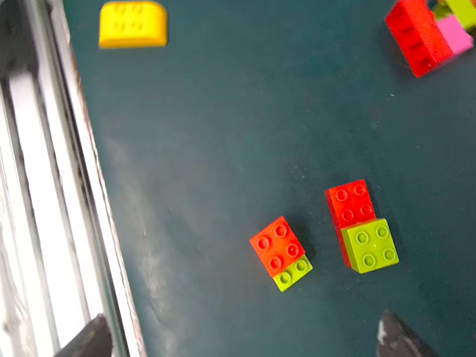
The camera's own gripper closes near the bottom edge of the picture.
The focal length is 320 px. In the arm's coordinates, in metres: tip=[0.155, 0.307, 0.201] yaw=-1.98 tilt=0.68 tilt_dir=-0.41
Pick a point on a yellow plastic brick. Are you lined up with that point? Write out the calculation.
Yellow plastic brick: pixel (133, 21)
Spot straight below the gripper: (236, 267)
Offset right in the picture: about -0.101 m
Offset up in the picture: about 0.209 m
Picture right, in the arm's axes = (cos(yaw), sin(yaw)) = (cos(-1.98), sin(-1.98)) = (-0.398, -0.917)
Picture up, in the arm's axes = (-sin(yaw), cos(yaw)) = (0.917, -0.398)
Move = offset right * picture right + offset up * picture up = -0.101 * (-0.398, -0.917) + 0.209 * (0.917, -0.398) = (0.232, 0.009) m
New position = tip + move = (0.155, 0.307) + (0.232, 0.009) = (0.387, 0.316) m
Length of the move = sqrt(0.232^2 + 0.009^2) = 0.232 m
Lined up (within 0.02 m)? 0.232 >= 0.02, so no
